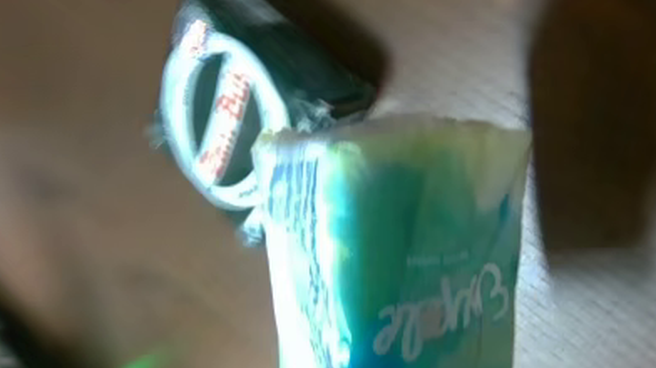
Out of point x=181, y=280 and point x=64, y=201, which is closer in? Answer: point x=181, y=280
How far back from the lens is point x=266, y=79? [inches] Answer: 6.1
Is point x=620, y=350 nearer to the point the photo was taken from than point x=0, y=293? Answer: Yes
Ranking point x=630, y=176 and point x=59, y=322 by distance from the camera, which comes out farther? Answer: point x=59, y=322
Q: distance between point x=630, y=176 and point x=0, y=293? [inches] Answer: 19.6
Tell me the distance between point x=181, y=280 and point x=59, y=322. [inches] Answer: 7.4
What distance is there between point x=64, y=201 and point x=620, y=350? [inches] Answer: 11.8
